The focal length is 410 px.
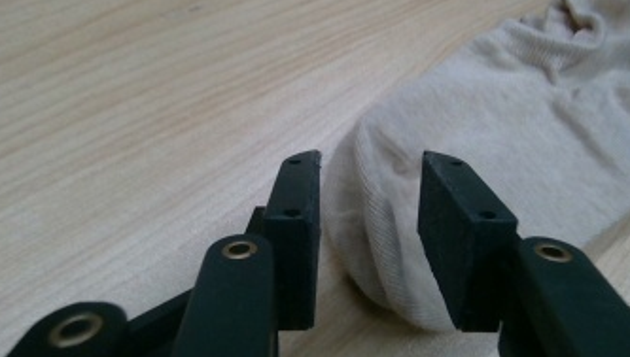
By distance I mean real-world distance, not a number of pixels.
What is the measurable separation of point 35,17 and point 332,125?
0.138 metres

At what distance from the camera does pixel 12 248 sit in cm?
12.7

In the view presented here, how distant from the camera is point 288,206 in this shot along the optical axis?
0.253ft

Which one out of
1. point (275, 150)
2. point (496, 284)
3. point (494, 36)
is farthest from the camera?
point (494, 36)

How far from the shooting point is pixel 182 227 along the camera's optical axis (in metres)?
0.133

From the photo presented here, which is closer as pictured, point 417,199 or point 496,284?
point 496,284

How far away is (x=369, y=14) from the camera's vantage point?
191mm

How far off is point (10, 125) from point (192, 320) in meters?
0.138

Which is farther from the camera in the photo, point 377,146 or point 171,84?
point 171,84

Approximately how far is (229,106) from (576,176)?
0.130 m

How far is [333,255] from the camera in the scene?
11.5 cm

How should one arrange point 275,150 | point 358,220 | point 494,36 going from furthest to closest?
point 494,36
point 275,150
point 358,220

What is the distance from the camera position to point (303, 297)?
0.254 feet

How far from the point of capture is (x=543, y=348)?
0.056m

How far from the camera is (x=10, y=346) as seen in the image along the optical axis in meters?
0.114

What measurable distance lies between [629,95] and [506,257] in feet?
0.475

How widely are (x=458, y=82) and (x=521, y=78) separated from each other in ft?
0.101

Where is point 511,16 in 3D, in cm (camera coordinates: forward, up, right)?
(19.7, 8.1, 9.8)

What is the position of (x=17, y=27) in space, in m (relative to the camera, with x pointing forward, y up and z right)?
(0.174, 0.064, -0.126)

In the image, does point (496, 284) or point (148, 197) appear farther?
point (148, 197)

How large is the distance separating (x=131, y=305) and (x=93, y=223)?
3.0 cm

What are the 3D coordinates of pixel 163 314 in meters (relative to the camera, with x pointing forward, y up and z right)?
(0.065, -0.021, -0.023)

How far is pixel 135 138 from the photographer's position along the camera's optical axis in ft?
0.488
